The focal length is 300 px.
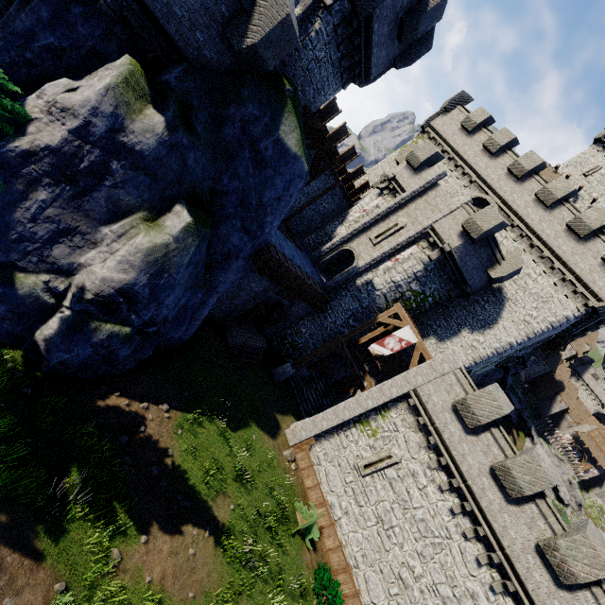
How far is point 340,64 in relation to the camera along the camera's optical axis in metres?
13.0

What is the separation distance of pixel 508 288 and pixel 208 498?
72.7ft

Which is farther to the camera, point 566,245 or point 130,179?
point 566,245

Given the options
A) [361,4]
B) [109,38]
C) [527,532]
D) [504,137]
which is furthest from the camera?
[504,137]

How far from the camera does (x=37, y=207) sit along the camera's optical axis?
8.00m

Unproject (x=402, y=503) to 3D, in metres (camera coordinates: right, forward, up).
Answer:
(5.09, 15.44, -10.25)

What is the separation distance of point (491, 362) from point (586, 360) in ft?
177

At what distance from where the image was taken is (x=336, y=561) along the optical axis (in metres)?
15.9

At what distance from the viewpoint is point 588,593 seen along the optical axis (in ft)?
38.1

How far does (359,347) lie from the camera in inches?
964

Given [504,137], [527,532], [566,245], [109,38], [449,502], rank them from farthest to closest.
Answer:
[504,137]
[566,245]
[449,502]
[527,532]
[109,38]

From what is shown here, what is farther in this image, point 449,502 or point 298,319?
point 298,319

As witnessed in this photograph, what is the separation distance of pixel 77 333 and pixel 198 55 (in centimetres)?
914

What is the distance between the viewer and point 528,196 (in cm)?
2192

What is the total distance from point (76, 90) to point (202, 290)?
7067 mm

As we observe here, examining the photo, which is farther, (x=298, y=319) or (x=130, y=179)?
(x=298, y=319)

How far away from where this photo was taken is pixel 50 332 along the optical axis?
888 cm

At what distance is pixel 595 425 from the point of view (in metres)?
46.3

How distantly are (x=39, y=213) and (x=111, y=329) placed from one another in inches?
146

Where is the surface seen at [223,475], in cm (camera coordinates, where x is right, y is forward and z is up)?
(-333, 1277, -732)

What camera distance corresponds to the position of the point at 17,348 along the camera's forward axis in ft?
29.3

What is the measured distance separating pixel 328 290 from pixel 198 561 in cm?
1653

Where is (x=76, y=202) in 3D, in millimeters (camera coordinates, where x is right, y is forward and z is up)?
(-6251, 8352, 2753)
